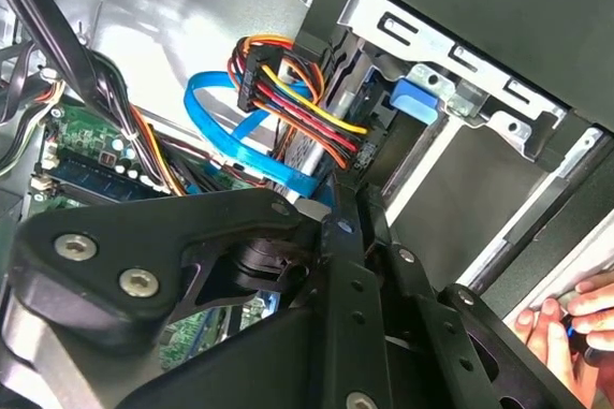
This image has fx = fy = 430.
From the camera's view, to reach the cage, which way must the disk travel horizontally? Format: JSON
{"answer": "right"}
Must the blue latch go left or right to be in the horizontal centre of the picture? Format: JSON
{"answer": "left"}
